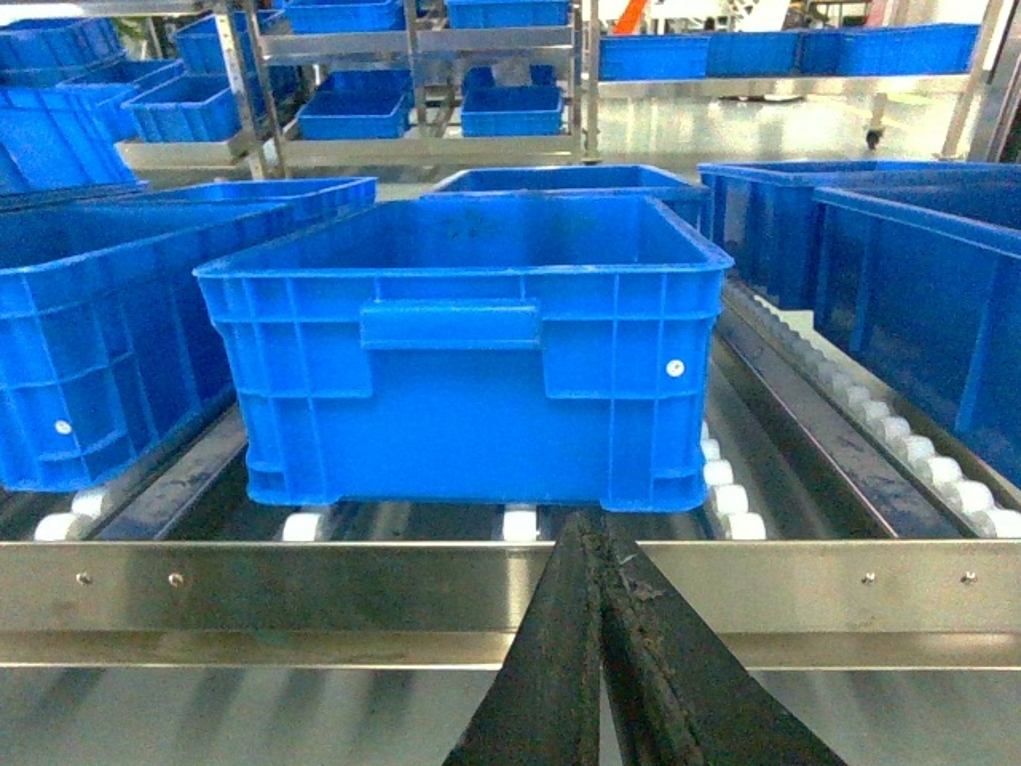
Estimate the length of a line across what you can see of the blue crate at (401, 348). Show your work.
Physical size: about 29.1 cm
Edges: (227, 345), (707, 355)
Size in pixels = sqrt((707 - 227)^2 + (355 - 345)^2) = 480 px
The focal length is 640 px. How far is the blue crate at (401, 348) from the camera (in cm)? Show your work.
Depth = focal length * physical size / size in pixels = 640 * 29.1 / 480 = 38.8 cm
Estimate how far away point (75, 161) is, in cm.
105.8
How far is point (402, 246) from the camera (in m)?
0.762
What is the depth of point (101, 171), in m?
1.102
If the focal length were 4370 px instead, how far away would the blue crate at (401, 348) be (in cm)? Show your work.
Depth = focal length * physical size / size in pixels = 4370 * 29.1 / 480 = 264.9 cm
